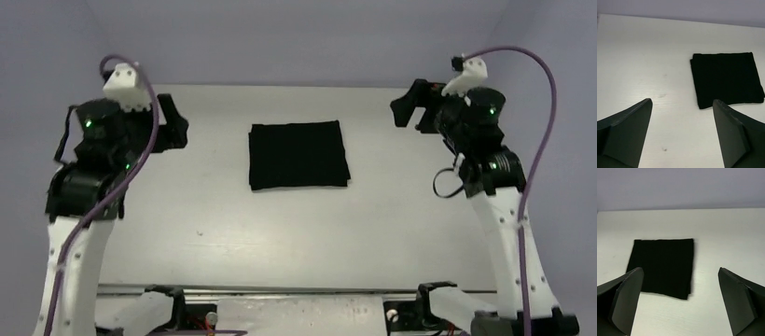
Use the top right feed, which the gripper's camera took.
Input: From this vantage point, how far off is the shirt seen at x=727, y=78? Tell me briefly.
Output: The depth is 58.3 cm.
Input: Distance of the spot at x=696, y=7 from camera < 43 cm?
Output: No
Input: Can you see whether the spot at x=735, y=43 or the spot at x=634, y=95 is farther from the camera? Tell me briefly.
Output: Farther: the spot at x=735, y=43
